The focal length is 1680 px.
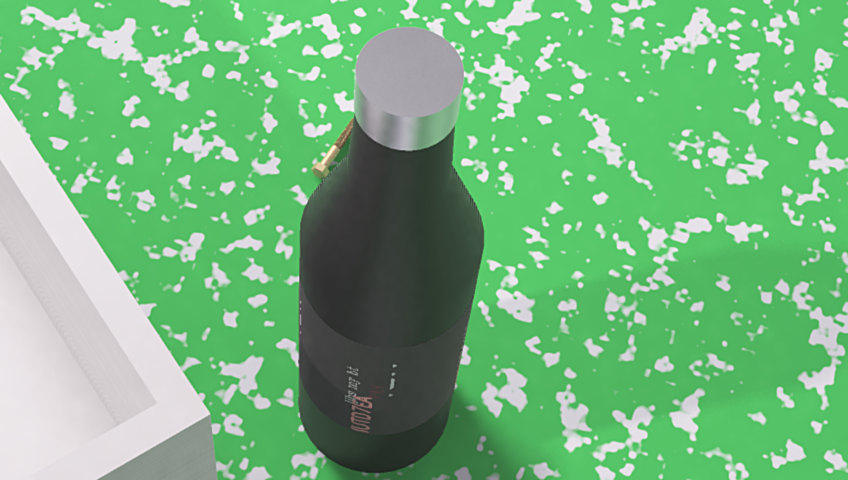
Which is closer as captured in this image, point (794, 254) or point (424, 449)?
point (424, 449)

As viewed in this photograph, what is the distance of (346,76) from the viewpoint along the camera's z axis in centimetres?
73.7

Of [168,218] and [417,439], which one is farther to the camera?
[168,218]

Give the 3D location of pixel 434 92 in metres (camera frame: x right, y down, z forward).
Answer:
(0.003, -0.040, 0.460)

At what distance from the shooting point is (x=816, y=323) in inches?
27.36

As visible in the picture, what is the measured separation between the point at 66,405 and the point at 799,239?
31.1cm

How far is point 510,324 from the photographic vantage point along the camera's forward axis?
68.5 cm

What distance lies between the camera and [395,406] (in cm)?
59.3

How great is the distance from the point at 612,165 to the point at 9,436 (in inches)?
10.82

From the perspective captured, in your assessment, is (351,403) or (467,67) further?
(467,67)

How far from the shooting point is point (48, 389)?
2.148 ft

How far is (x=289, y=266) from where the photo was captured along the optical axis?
69.1cm

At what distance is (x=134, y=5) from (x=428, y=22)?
131 millimetres

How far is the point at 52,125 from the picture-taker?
0.715 m

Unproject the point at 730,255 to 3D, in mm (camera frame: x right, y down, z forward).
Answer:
(129, 7, 708)

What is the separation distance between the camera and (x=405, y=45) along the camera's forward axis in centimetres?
46.6

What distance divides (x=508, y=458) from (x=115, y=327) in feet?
0.607
